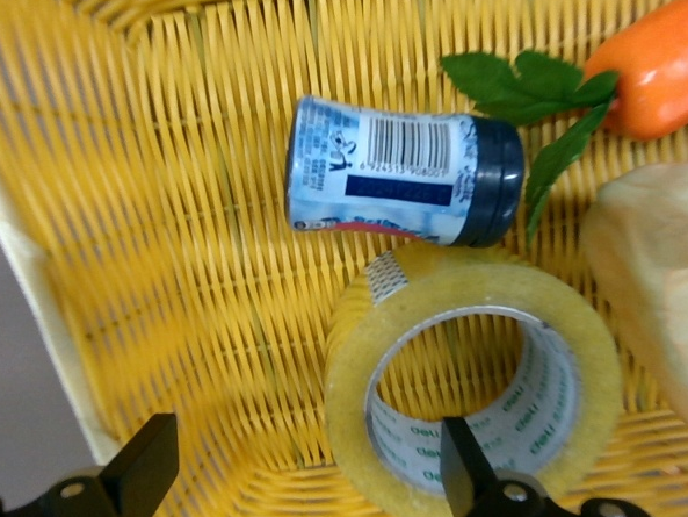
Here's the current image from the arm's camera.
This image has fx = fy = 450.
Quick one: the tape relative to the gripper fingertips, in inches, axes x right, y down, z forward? 2.9, -0.2, 2.0
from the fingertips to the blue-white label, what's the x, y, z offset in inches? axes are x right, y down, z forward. 1.2, -3.3, -0.6
